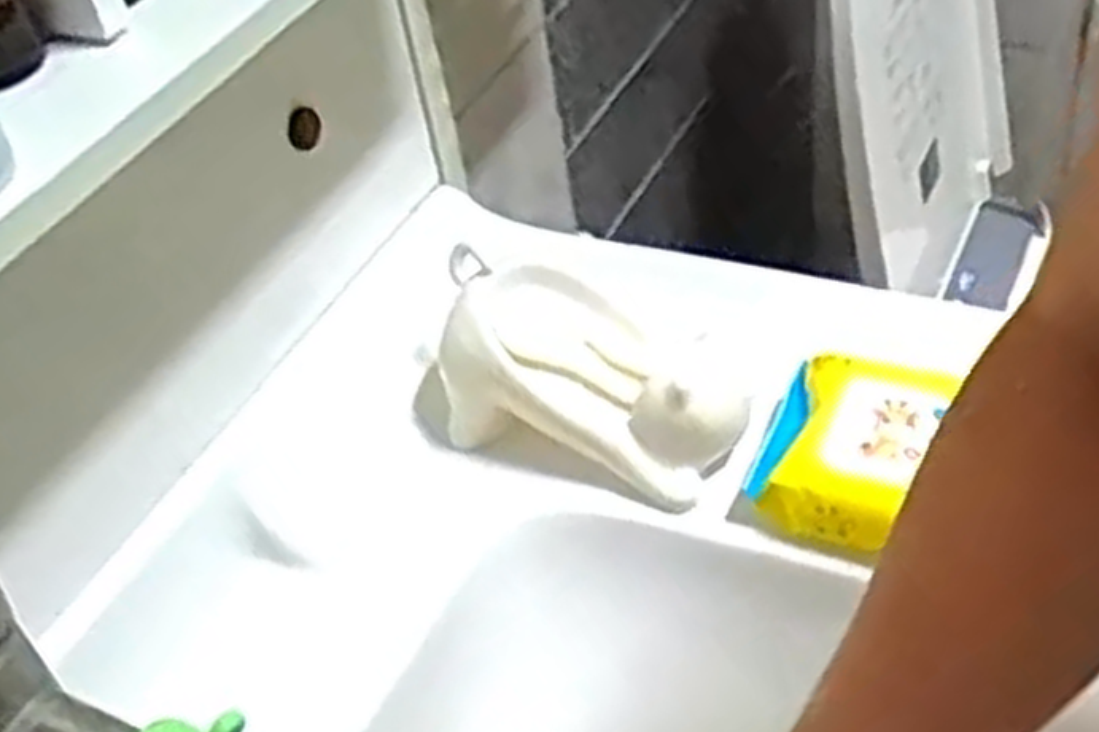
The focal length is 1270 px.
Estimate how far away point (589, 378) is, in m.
0.60
